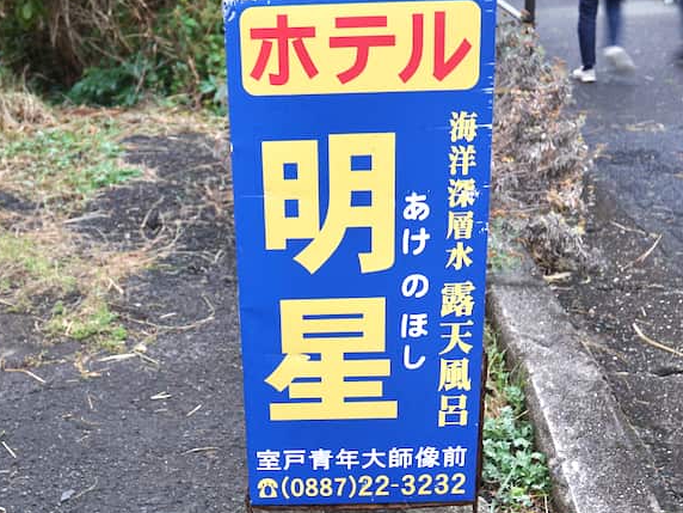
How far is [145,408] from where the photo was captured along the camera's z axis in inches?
125

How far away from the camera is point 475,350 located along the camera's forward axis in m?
2.20

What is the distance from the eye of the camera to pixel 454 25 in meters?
1.95

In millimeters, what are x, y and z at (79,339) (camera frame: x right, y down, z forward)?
(-997, 314, 3574)

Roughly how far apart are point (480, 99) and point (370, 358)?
620 millimetres

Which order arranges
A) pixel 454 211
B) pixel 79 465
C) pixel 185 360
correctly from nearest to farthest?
pixel 454 211 < pixel 79 465 < pixel 185 360

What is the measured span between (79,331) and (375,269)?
1.84 meters

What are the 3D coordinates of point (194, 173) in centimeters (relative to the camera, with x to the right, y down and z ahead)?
(-81, -45, 522)

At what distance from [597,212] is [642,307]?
1127 millimetres

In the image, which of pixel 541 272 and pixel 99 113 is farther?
pixel 99 113

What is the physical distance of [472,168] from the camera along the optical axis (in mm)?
2067

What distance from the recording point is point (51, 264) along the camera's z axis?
4089 mm

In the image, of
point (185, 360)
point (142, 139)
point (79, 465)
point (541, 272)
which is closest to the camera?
point (79, 465)

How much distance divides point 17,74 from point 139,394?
4339 millimetres

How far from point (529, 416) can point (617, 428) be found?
27 centimetres

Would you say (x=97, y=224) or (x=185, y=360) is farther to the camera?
(x=97, y=224)

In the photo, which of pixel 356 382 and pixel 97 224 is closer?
pixel 356 382

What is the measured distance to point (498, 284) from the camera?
384 cm

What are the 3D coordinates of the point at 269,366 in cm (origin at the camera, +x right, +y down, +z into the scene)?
(-17, 25, 218)

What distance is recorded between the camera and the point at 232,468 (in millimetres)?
2905

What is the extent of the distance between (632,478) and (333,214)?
4.14 ft

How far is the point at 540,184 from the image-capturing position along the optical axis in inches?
186

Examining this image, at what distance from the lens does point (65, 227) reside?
4.49m
